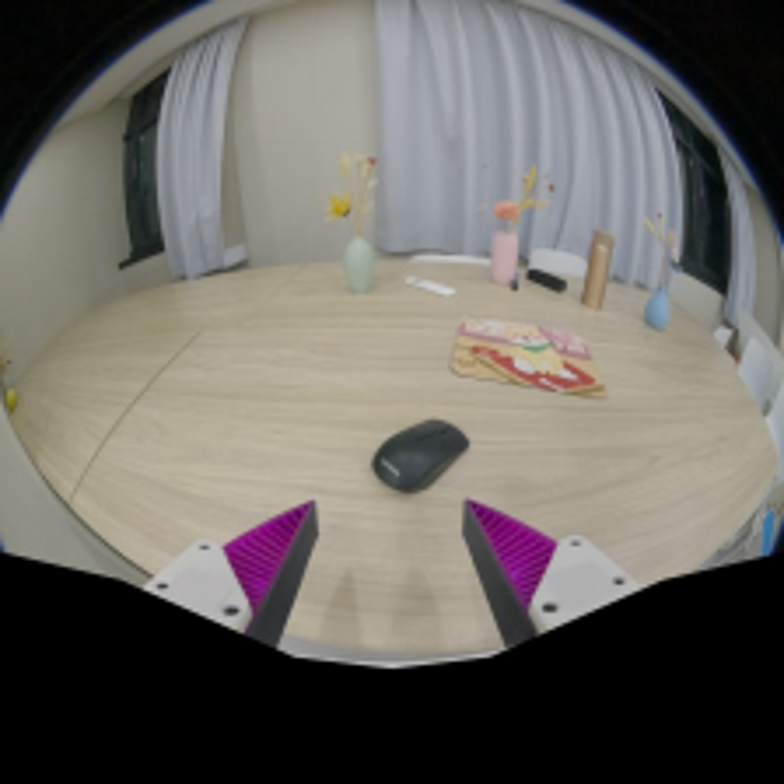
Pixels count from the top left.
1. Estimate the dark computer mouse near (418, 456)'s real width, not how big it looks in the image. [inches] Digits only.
2.2
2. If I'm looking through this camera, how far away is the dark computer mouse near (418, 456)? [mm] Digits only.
285
